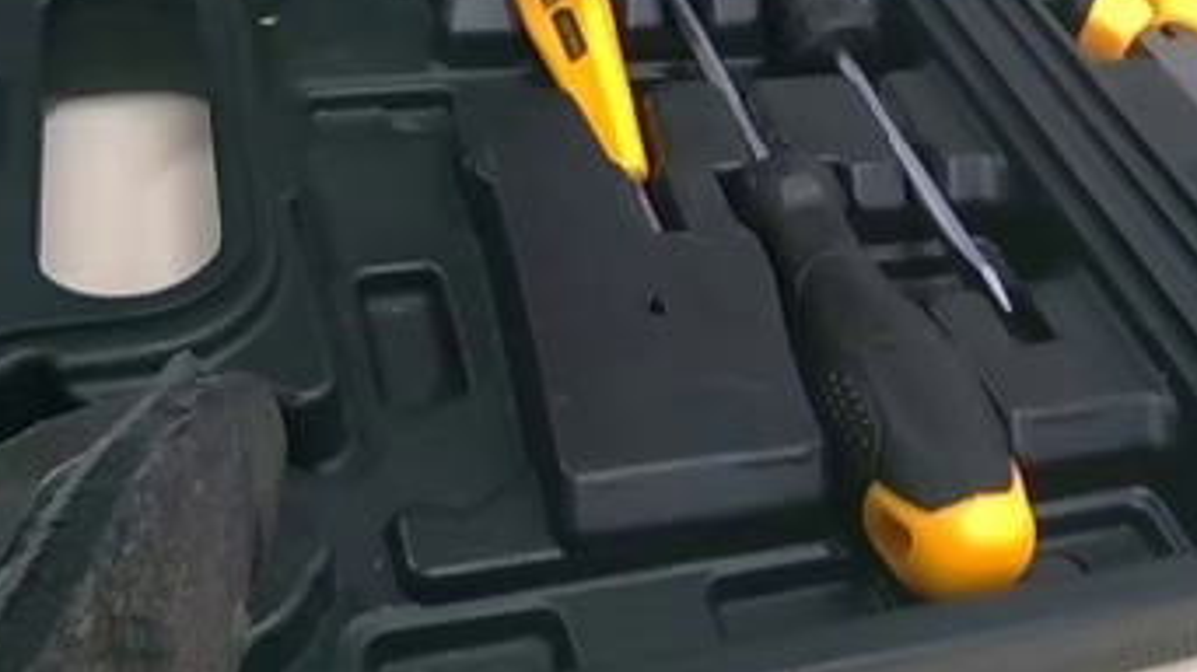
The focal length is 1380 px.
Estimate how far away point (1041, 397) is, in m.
0.216
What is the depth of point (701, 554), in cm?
19.6
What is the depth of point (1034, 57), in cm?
27.5
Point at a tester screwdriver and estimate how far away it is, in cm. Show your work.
Pixel: (568, 64)
Edge pixels: (528, 34), (610, 5)
Span in the image = √((610 − 528)² + (34 − 5)²) = 87 px
Actual span ≈ 1.7 cm
Distance = focal length × actual span / span in the image = 1380 × 1.7 / 87 = 27.0 cm
